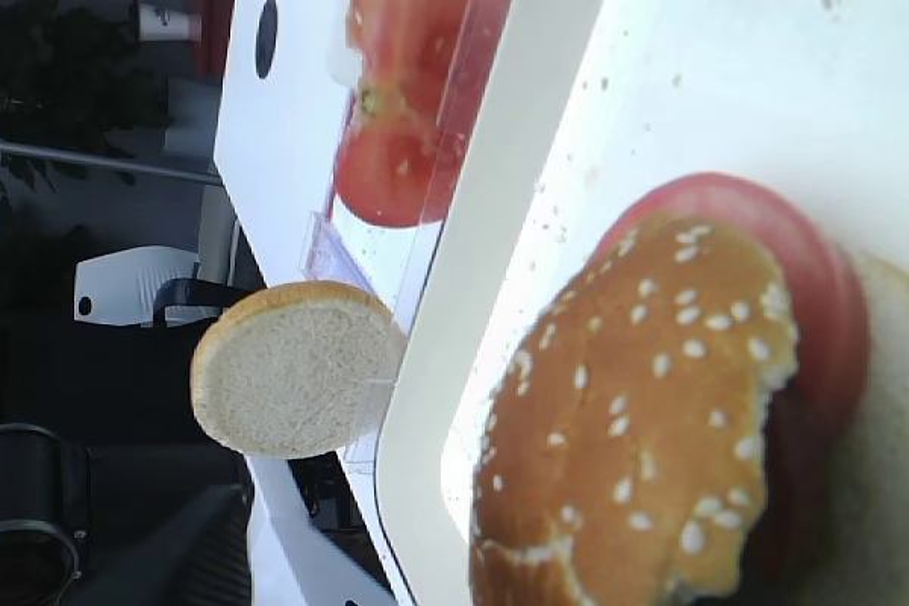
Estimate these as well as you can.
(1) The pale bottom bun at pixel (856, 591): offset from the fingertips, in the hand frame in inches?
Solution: 2.8 inches right, 0.4 inches down, 0.0 inches forward
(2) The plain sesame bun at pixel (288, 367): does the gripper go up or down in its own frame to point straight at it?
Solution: down
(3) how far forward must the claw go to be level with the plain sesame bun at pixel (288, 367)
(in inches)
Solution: 6.4 inches
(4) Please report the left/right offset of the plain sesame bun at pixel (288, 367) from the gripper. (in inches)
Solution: 2.1 inches left
